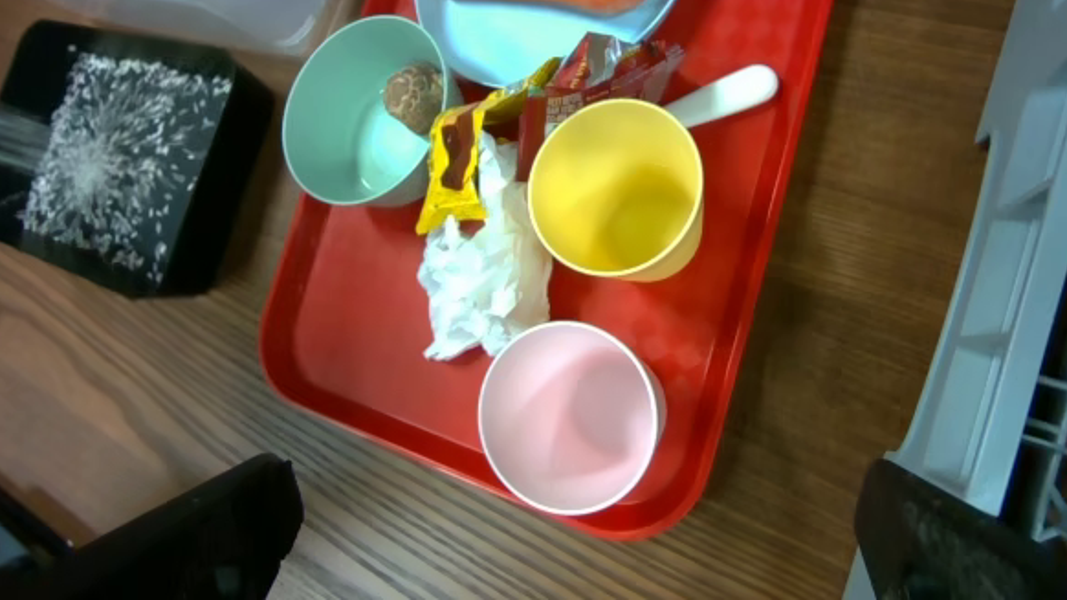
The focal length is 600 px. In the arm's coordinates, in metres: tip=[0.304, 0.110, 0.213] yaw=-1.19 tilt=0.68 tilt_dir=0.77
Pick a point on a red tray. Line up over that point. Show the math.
Red tray: pixel (343, 327)
Spot straight below the gripper: (701, 419)
Error right in the picture ≈ -0.228 m
Error up in the picture ≈ 0.052 m
Picture right, in the arm's axes = (cos(yaw), sin(yaw)) = (cos(-1.19), sin(-1.19)) = (0.372, -0.928)
Picture up, in the arm's axes = (-sin(yaw), cos(yaw)) = (0.928, 0.372)
Move = error right × picture right + error up × picture up = -0.228 × (0.372, -0.928) + 0.052 × (0.928, 0.372) = (-0.037, 0.231) m
New position = tip + move = (0.304, 0.110) + (-0.037, 0.231) = (0.267, 0.341) m
Length of the move = √((-0.037)² + 0.231²) = 0.234 m
Lined up to begin with (within 0.02 m)? 0.234 ≥ 0.02, so no
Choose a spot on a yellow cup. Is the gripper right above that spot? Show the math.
Yellow cup: pixel (616, 178)
Spot straight below the gripper: (701, 419)
Error right in the picture ≈ -0.035 m
Error up in the picture ≈ 0.120 m
Picture right, in the arm's axes = (cos(yaw), sin(yaw)) = (cos(-1.19), sin(-1.19)) = (0.372, -0.928)
Picture up, in the arm's axes = (-sin(yaw), cos(yaw)) = (0.928, 0.372)
Move = error right × picture right + error up × picture up = -0.035 × (0.372, -0.928) + 0.120 × (0.928, 0.372) = (0.098, 0.077) m
New position = tip + move = (0.304, 0.110) + (0.098, 0.077) = (0.402, 0.187) m
Length of the move = √(0.098² + 0.077²) = 0.125 m
Lined up (within 0.02 m)? 0.125 ≥ 0.02, so no
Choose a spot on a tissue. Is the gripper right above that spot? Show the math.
Tissue: pixel (486, 270)
Spot straight below the gripper: (701, 419)
Error right in the picture ≈ -0.098 m
Error up in the picture ≈ 0.072 m
Picture right, in the arm's axes = (cos(yaw), sin(yaw)) = (cos(-1.19), sin(-1.19)) = (0.372, -0.928)
Picture up, in the arm's axes = (-sin(yaw), cos(yaw)) = (0.928, 0.372)
Move = error right × picture right + error up × picture up = -0.098 × (0.372, -0.928) + 0.072 × (0.928, 0.372) = (0.030, 0.118) m
New position = tip + move = (0.304, 0.110) + (0.030, 0.118) = (0.334, 0.228) m
Length of the move = √(0.030² + 0.118²) = 0.122 m
Lined up (within 0.02 m)? 0.122 ≥ 0.02, so no
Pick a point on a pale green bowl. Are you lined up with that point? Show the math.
Pale green bowl: pixel (354, 156)
Spot straight below the gripper: (701, 419)
Error right in the picture ≈ -0.227 m
Error up in the picture ≈ 0.168 m
Picture right, in the arm's axes = (cos(yaw), sin(yaw)) = (cos(-1.19), sin(-1.19)) = (0.372, -0.928)
Picture up, in the arm's axes = (-sin(yaw), cos(yaw)) = (0.928, 0.372)
Move = error right × picture right + error up × picture up = -0.227 × (0.372, -0.928) + 0.168 × (0.928, 0.372) = (0.071, 0.273) m
New position = tip + move = (0.304, 0.110) + (0.071, 0.273) = (0.375, 0.383) m
Length of the move = √(0.071² + 0.273²) = 0.282 m
Lined up (within 0.02 m)? 0.282 ≥ 0.02, so no
